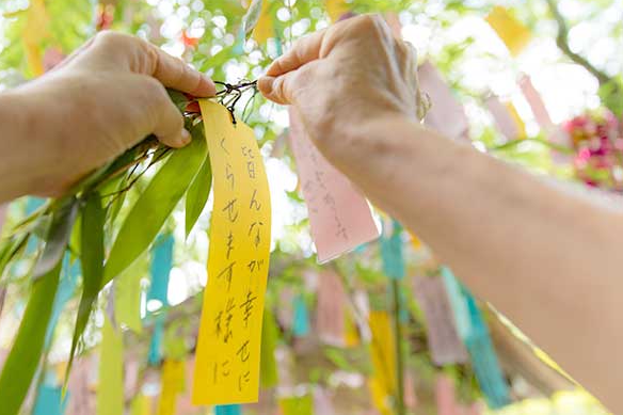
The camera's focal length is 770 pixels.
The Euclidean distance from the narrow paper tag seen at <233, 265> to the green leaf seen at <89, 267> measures 10 cm.
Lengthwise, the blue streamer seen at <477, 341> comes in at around 24 cm.
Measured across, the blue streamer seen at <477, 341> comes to 4 cm.
